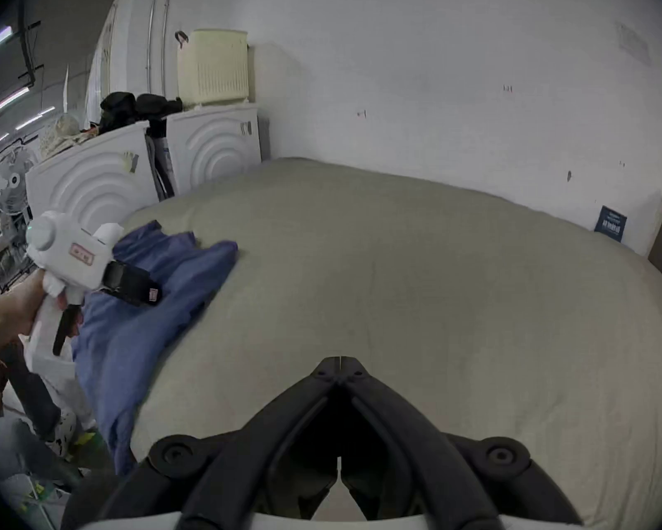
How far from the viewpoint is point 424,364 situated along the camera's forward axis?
0.242 metres

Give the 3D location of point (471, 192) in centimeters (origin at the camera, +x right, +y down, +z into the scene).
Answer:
(55.6, -28.6, 79.4)

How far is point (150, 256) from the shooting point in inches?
16.34

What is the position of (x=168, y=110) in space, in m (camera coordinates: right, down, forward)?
(-0.767, -0.701, 0.766)

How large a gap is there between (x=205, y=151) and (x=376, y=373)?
45.85 inches

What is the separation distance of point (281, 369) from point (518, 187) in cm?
107.1

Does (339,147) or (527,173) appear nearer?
(527,173)

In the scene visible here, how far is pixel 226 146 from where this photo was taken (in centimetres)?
103.3

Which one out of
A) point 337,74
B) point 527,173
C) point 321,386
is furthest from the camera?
point 337,74

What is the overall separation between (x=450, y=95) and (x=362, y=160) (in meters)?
0.526

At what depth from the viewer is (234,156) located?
1100 millimetres

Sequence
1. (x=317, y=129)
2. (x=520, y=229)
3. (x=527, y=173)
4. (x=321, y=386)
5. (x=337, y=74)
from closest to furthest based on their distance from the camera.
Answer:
(x=321, y=386), (x=520, y=229), (x=527, y=173), (x=337, y=74), (x=317, y=129)

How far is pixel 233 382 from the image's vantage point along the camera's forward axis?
22.9cm

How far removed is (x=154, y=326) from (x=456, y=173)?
3.627ft

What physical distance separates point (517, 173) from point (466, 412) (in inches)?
38.57

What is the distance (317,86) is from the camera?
982mm

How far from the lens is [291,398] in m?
0.076

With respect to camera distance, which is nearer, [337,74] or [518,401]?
[518,401]

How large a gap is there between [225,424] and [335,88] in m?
1.281

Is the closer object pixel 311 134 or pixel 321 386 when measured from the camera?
pixel 321 386

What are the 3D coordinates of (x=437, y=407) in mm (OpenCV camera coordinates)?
(107, 149, 197)

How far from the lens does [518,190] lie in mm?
748

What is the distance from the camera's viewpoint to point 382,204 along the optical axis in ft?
2.078
